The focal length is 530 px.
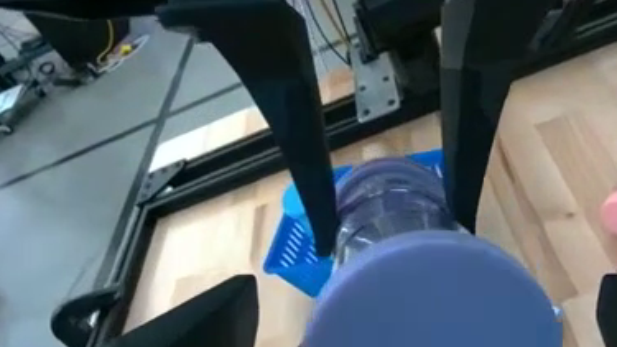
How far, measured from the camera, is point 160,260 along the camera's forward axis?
0.611 m

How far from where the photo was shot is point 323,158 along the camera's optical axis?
0.147 m

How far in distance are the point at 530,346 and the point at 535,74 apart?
524mm

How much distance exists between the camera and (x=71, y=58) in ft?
13.480

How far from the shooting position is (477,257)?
81mm

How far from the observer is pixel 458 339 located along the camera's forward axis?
82mm

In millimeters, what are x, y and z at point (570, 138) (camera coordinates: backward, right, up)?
(-456, 237, 32)

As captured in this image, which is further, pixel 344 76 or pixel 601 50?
pixel 344 76

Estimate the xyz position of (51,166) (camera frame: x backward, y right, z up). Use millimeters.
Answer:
(-3308, -1464, 32)

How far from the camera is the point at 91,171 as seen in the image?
3.015 metres

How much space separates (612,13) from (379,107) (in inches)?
10.52

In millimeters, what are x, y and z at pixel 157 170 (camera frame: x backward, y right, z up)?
(-722, -192, 3)

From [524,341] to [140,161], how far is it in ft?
9.543

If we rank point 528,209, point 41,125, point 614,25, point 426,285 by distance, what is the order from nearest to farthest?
point 426,285
point 528,209
point 614,25
point 41,125

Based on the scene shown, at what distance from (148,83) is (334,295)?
372.3 centimetres

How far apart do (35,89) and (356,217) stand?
459.7 cm

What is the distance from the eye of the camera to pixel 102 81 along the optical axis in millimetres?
4024

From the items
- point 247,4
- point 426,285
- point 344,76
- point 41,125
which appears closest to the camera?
point 426,285

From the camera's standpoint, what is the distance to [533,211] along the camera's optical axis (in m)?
0.417

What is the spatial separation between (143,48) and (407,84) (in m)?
3.902

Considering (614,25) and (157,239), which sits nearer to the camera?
(614,25)

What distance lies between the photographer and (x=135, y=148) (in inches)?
118.09

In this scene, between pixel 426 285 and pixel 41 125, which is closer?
pixel 426 285
